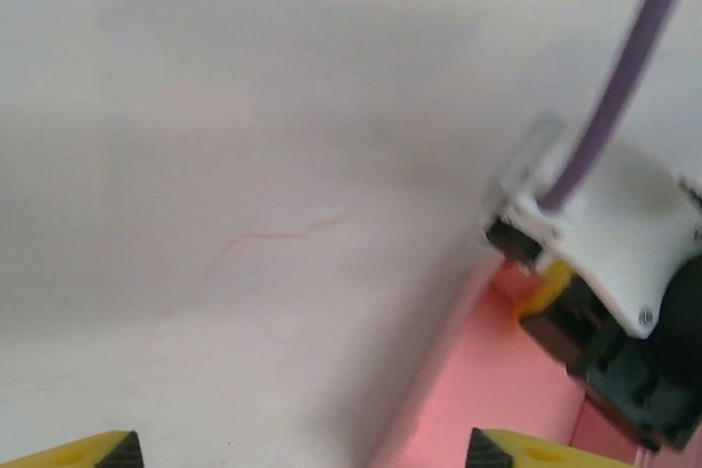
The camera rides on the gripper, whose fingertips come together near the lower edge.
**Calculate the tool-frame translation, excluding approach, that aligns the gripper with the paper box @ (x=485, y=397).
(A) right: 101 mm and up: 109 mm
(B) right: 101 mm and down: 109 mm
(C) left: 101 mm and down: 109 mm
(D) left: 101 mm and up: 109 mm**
(B)

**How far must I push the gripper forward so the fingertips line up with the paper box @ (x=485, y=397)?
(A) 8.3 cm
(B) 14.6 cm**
(B)

